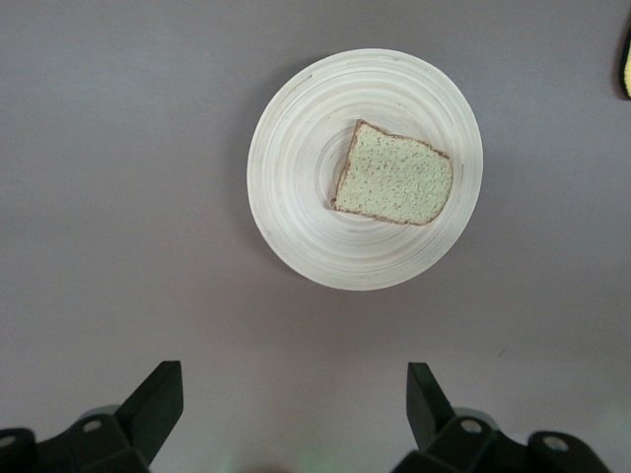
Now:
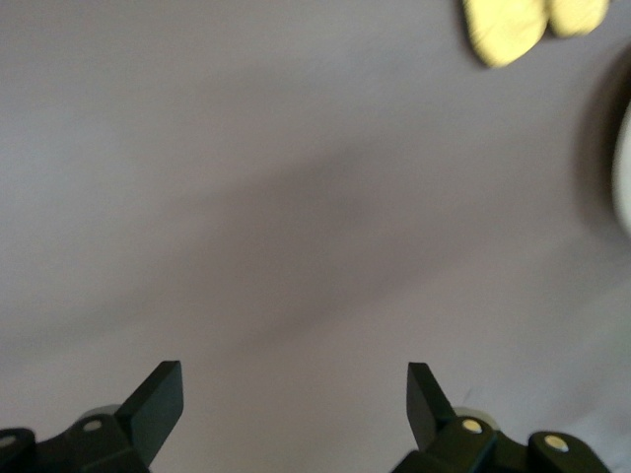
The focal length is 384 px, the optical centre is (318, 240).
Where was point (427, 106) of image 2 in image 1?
[570, 109]
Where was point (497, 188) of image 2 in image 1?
[594, 194]
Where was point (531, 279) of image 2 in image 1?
[590, 282]
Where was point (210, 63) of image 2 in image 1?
[452, 21]
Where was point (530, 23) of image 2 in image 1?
out of view
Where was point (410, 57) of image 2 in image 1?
[574, 70]
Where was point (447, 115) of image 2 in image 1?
[581, 122]
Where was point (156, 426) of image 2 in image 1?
on the gripper
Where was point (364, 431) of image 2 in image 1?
[420, 336]
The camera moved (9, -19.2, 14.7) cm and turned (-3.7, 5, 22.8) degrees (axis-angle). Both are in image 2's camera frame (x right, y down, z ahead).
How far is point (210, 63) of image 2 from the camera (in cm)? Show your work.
Same point in image 1: (452, 21)
Lens distortion: small
Without the rotation = (452, 21) rotated by (3.7, -5, -22.8) degrees = (320, -38)
Parallax in x = 320 - 210 = 110 px
Pixels from centre = 320 - 318 = 2 px
Depth = (focal length × move right - pixels from centre × move ahead) / parallax = (384 × 9 - 2 × 14.7) / 110 = (3456 - 29.4) / 110 = 3426.6 / 110 = 31.2 cm
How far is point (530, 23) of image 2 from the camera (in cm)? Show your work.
Same point in image 1: out of view, so can't triangulate
Estimated depth ≈ 37.8 cm
